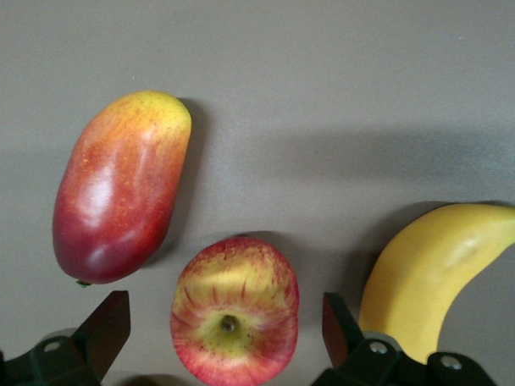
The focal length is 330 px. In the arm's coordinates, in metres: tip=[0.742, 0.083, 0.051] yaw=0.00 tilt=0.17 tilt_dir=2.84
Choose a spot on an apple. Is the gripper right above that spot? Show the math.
Apple: pixel (235, 311)
Spot straight below the gripper: (226, 310)
Gap right in the picture ≈ 0.007 m
Gap up in the picture ≈ 0.005 m
Picture right, in the arm's axes = (cos(yaw), sin(yaw)) = (cos(0.00), sin(0.00)) = (1.000, 0.000)
Picture up, in the arm's axes = (-sin(yaw), cos(yaw)) = (0.000, 1.000)
Move = gap right × picture right + gap up × picture up = 0.007 × (1.000, 0.000) + 0.005 × (0.000, 1.000) = (0.007, 0.005) m
Target = tip + move = (0.742, 0.083) + (0.007, 0.005) = (0.749, 0.088) m
Length of the move = √(0.007² + 0.005²) = 0.009 m
Lined up (within 0.02 m)? 0.009 < 0.02, so yes
